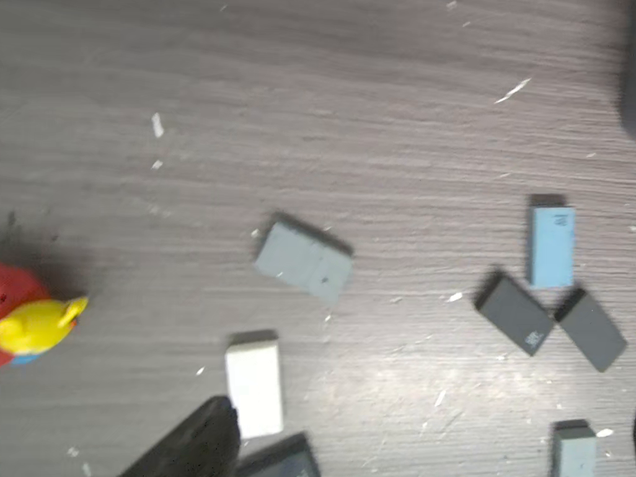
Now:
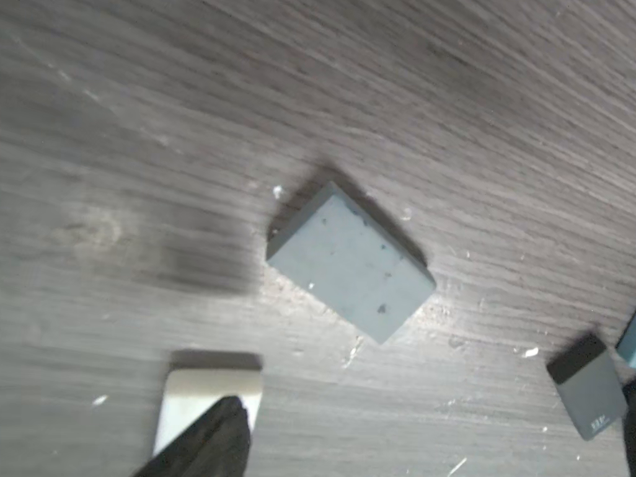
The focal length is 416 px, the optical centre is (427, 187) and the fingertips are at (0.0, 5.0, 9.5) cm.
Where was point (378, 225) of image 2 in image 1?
[307, 233]
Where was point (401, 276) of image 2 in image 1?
[328, 257]
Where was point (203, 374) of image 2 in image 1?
[246, 347]
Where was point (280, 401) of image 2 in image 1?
[295, 359]
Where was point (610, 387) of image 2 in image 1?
[528, 309]
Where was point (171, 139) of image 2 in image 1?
[201, 223]
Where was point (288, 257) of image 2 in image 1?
[262, 262]
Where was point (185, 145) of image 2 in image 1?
[207, 223]
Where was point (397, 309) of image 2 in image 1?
[334, 279]
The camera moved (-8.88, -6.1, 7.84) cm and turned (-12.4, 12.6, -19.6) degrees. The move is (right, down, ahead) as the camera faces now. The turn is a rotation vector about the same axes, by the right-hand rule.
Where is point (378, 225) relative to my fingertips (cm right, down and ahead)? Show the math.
Match in image 1: (307, 233)
Lens distortion: small
Without the rotation = (307, 233) rotated by (12.4, -12.6, 19.6) degrees = (205, 80)
Shift in x = 205 - 378 = -173 px
Pixels from centre = 205 - 427 = -222 px
Depth = (focal length * move right - pixels from centre * move ahead) / shift = (416 * (-8.88) - (-222) * 7.84) / (-173) = (-3694.08 - (-1740.48)) / (-173) = -1953.6 / (-173) = 11.3 cm
Right of the camera = (x - centre x) * depth / focal length = (378 - 427) * 11.3 / 416 = -1.3 cm
Down from the camera = (y - centre y) * depth / focal length = (225 - 187) * 11.3 / 416 = 1.0 cm
From the fingertips = (right, down, depth) - fingertips = (-1.3, 1.0, 11.3) - (0.0, 5.0, 9.5) = (-1.3, -4.0, 1.8) cm
Between the fingers? no
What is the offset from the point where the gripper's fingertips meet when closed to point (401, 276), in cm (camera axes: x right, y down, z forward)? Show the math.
Match in image 1: (328, 257)
Lens distortion: small
Without the rotation = (328, 257) rotated by (12.4, -12.6, 19.6) degrees = (222, 113)
Shift in x = 222 - 401 = -179 px
Pixels from centre = 222 - 427 = -205 px
Depth = (focal length * move right - pixels from centre * move ahead) / shift = (416 * (-8.88) - (-205) * 7.84) / (-179) = (-3694.08 - (-1607.2)) / (-179) = -2086.88 / (-179) = 11.7 cm
Right of the camera ~ -0.7 cm
Down from the camera ~ 2.3 cm
From the fingertips = (right, down, depth) - fingertips = (-0.7, 2.3, 11.7) - (0.0, 5.0, 9.5) = (-0.7, -2.7, 2.2) cm
Between the fingers? no
